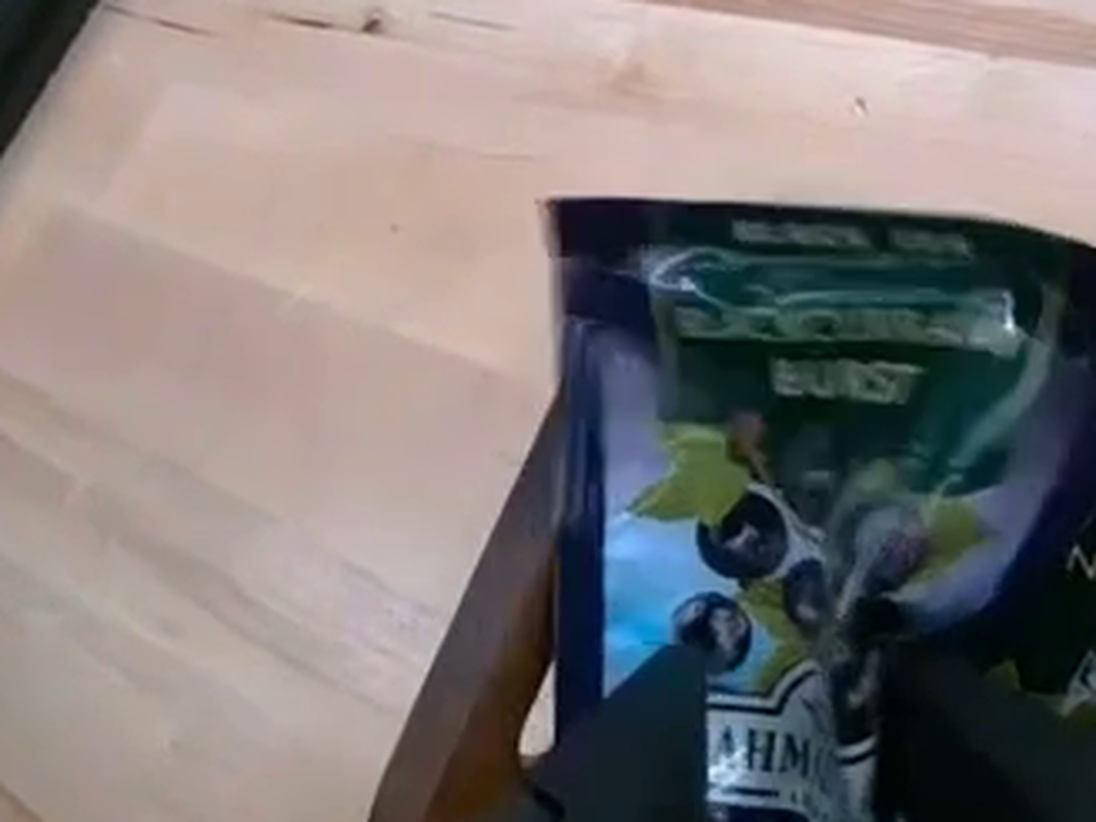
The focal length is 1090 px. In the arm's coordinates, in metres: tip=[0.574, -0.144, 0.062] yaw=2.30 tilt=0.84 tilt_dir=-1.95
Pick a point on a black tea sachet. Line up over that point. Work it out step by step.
Black tea sachet: at (837, 532)
Spot straight below the gripper: (811, 686)
Error right in the picture ≈ 0.007 m
Error up in the picture ≈ 0.011 m
Picture right, in the arm's axes = (cos(yaw), sin(yaw)) = (cos(2.30), sin(2.30)) = (-0.666, 0.746)
Picture up, in the arm's axes = (-sin(yaw), cos(yaw)) = (-0.746, -0.666)
Move = error right × picture right + error up × picture up = 0.007 × (-0.666, 0.746) + 0.011 × (-0.746, -0.666) = (-0.013, -0.002) m
Target = tip + move = (0.574, -0.144) + (-0.013, -0.002) = (0.561, -0.146) m
Distance to move = √((-0.013)² + (-0.002)²) = 0.013 m
Lined up before the move (within 0.02 m)? 0.013 < 0.02, so yes
